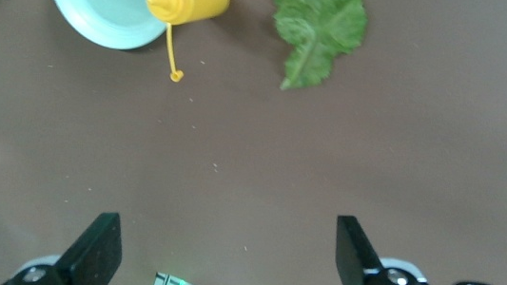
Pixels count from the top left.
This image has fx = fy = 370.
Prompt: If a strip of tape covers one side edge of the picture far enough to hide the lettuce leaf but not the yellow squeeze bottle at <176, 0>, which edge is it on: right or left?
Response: Right

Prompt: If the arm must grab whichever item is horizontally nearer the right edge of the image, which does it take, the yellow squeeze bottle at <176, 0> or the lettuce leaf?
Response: The lettuce leaf

